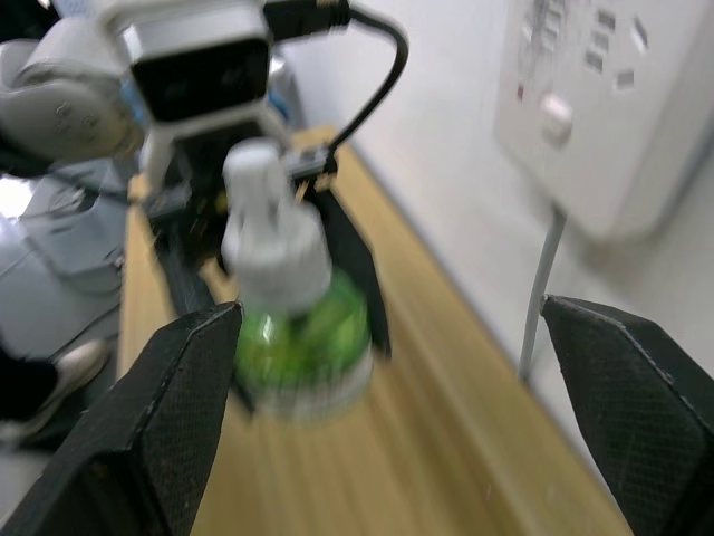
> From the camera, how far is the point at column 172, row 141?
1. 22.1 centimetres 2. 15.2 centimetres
2
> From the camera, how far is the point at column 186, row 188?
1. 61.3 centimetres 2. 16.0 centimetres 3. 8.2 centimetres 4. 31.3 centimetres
2
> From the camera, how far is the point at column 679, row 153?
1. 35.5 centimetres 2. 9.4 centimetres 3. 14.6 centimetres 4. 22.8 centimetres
3
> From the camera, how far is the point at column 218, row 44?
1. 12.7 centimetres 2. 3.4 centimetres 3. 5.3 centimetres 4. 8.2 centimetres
1
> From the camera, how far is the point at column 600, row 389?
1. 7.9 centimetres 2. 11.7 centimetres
1
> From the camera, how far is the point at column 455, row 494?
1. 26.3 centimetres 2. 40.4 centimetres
1
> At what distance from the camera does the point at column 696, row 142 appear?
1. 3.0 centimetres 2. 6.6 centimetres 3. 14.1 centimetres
3
